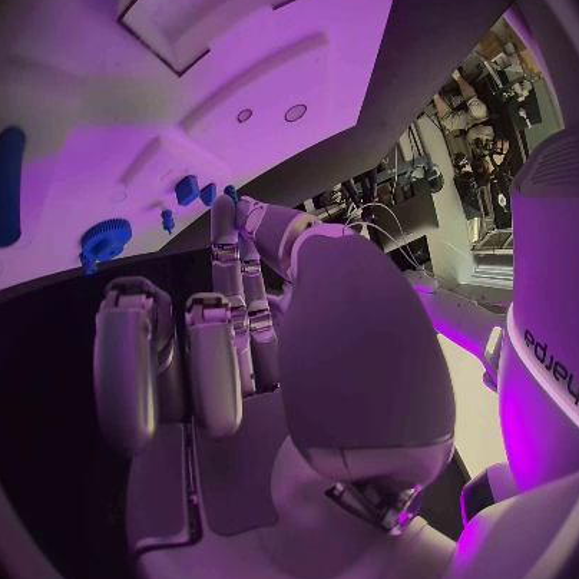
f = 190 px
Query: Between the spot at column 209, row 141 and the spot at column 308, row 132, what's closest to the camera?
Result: the spot at column 209, row 141
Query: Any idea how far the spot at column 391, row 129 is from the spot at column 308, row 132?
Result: 22.8 centimeters
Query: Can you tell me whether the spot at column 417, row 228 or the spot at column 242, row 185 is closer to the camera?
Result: the spot at column 242, row 185
